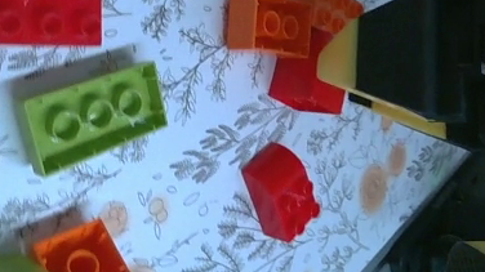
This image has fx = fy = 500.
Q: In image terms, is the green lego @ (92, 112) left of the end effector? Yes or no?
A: Yes
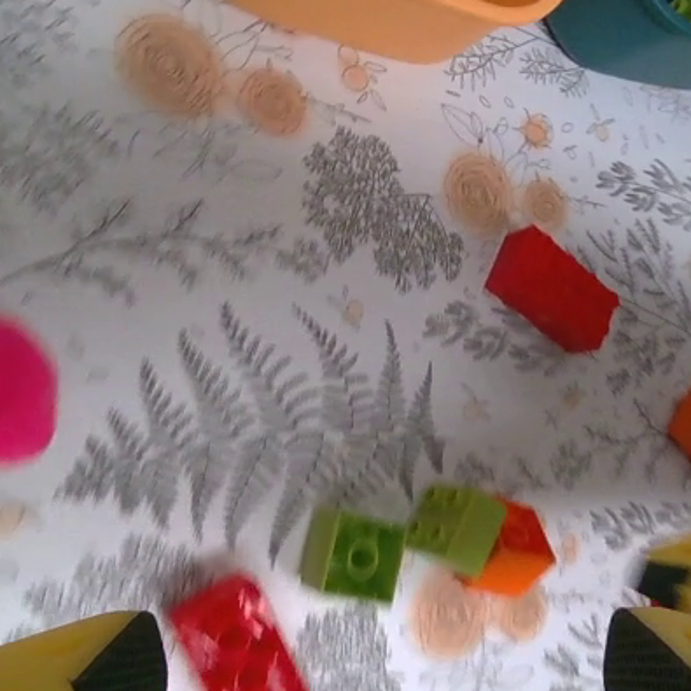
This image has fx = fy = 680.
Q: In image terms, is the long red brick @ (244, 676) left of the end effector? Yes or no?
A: Yes
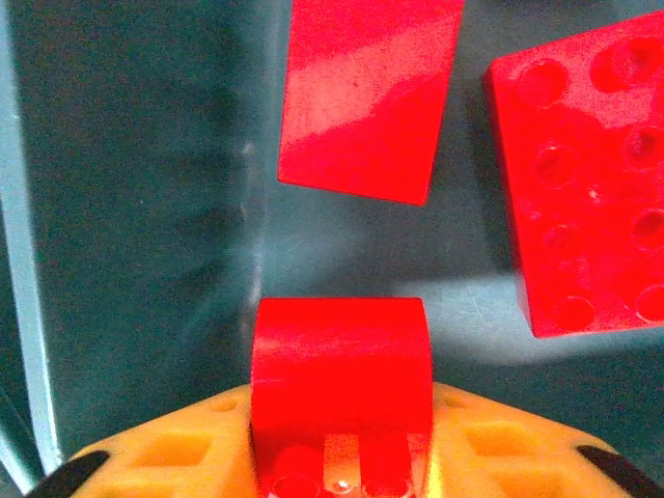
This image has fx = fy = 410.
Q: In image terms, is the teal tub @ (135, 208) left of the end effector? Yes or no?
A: Yes
